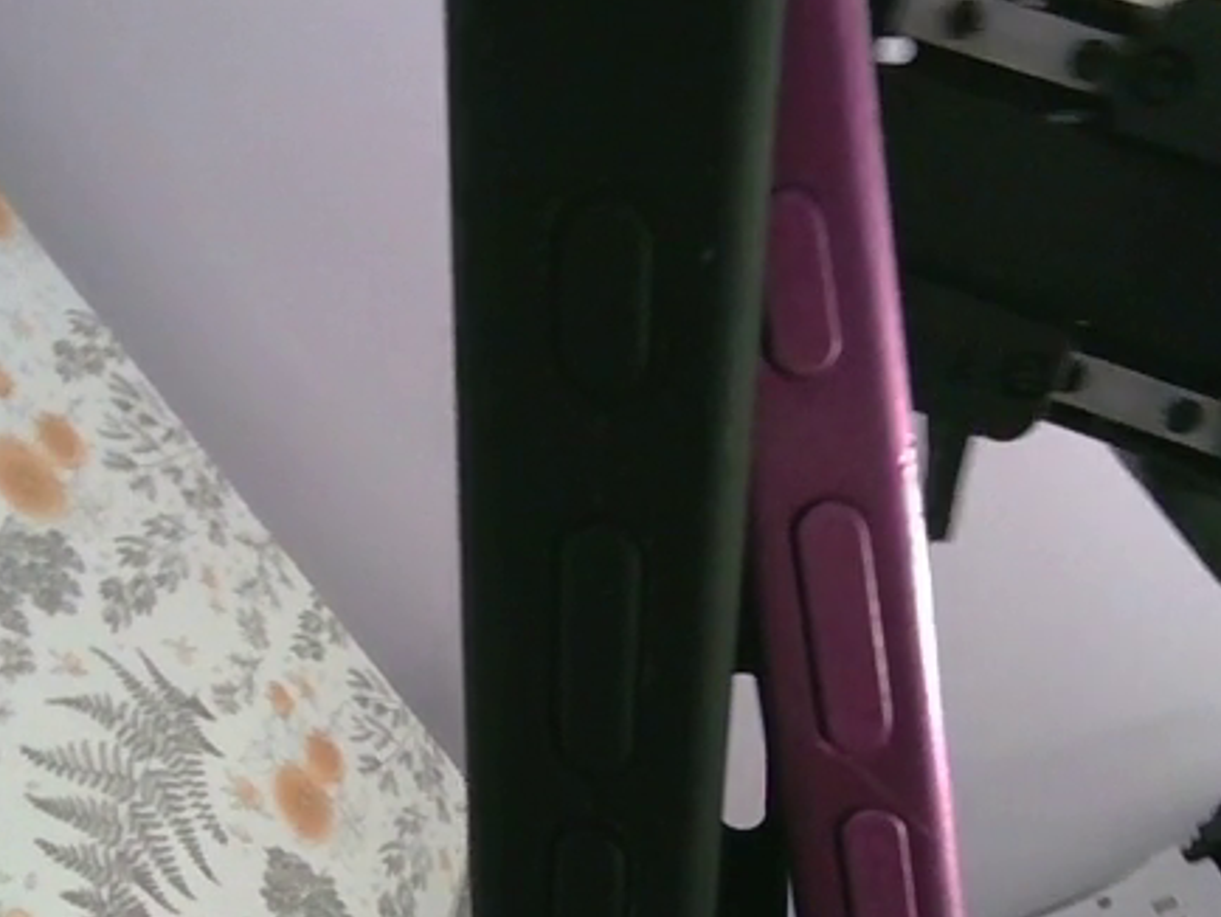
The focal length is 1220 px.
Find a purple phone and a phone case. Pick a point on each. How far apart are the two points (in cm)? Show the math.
Purple phone: at (839, 527), depth ≈ 6.5 cm
Phone case: at (609, 46), depth ≈ 4.2 cm
Difference in the image plane ≈ 2.0 cm
Depth difference = 6.5 − 4.2 = 2.3 cm
Straight-line distance = √(difference in the image plane² + depth difference²) = √(2.0² + 2.3²) = 3.0 cm
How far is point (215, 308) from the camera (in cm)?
70.3
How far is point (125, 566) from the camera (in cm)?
56.3
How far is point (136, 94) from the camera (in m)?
0.655
